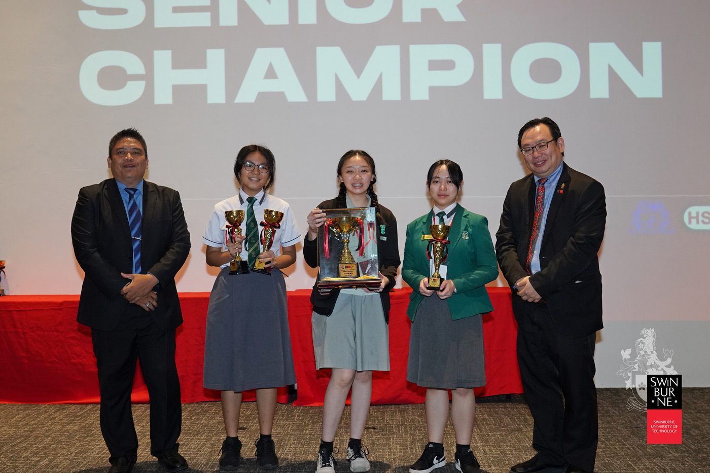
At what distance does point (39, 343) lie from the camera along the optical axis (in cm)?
407

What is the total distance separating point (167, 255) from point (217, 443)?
1.23 m

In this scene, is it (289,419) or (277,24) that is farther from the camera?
(277,24)

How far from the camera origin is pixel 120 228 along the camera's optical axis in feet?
9.14

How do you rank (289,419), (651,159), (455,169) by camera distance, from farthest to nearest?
1. (651,159)
2. (289,419)
3. (455,169)

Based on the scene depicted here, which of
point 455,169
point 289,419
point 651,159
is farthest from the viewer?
point 651,159

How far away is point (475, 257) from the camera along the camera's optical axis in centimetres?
275

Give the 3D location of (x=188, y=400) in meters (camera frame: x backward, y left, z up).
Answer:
(-4.12, 1.27, -1.25)

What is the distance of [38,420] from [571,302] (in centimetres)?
354

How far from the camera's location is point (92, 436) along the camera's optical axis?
340cm

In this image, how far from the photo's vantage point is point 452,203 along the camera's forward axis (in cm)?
279

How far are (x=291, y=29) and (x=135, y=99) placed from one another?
144 centimetres

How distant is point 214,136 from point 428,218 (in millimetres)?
2455

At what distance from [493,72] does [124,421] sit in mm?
3721

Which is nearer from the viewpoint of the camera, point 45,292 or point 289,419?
point 289,419

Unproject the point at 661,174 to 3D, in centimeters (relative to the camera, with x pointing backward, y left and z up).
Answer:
(-448, -254, 51)

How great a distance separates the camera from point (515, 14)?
449 centimetres

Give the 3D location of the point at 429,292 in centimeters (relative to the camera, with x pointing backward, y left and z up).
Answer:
(-264, -37, -27)

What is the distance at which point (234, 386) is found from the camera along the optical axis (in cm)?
285

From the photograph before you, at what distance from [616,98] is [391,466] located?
347 cm

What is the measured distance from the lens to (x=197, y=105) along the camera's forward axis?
453 cm

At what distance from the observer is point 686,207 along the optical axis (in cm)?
449
